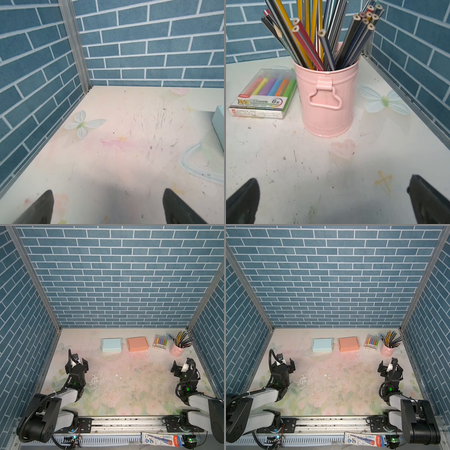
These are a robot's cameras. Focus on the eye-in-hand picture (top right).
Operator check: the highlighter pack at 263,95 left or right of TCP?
left
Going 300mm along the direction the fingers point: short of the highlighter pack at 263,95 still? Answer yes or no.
No
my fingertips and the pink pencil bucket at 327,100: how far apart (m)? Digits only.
0.119
